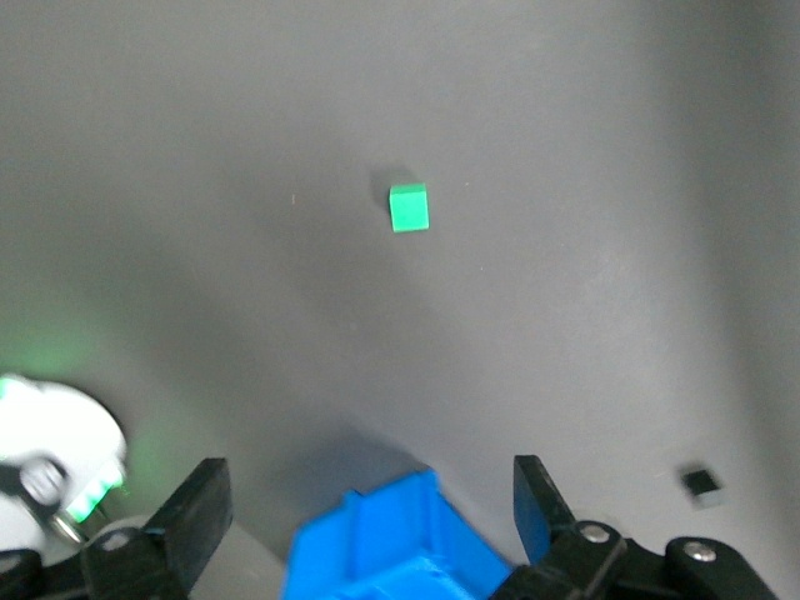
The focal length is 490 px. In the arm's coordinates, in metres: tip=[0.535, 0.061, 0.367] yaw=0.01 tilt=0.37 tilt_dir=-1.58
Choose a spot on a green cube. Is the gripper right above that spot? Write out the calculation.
Green cube: pixel (410, 208)
Spot straight below the gripper: (394, 208)
Offset right in the image ~ 0.017 m
Offset up in the image ~ 0.001 m
Image right, in the arm's axes = (cos(yaw), sin(yaw)) = (cos(0.01), sin(0.01)) = (1.000, 0.010)
Image up, in the arm's axes = (-sin(yaw), cos(yaw)) = (-0.010, 1.000)
Move = offset right * image right + offset up * image up = 0.017 * (1.000, 0.010) + 0.001 * (-0.010, 1.000) = (0.017, 0.001) m
New position = tip + move = (0.535, 0.061) + (0.017, 0.001) = (0.552, 0.062) m
Distance to move = sqrt(0.017**2 + 0.001**2) = 0.017 m
Lined up (within 0.02 m)? 0.017 < 0.02, so yes
